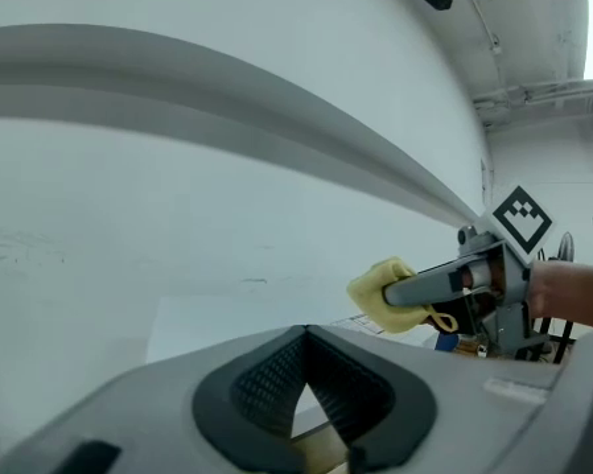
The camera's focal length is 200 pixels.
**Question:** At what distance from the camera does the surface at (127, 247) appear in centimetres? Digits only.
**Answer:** 37.6

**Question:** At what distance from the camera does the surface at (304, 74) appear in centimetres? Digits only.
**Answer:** 43.3

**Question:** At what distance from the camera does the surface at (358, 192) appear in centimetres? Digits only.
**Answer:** 76.7

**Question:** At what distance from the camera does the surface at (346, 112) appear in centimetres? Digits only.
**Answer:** 51.9

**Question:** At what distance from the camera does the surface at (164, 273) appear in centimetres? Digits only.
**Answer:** 42.4

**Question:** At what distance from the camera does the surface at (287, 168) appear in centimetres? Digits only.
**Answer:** 58.9

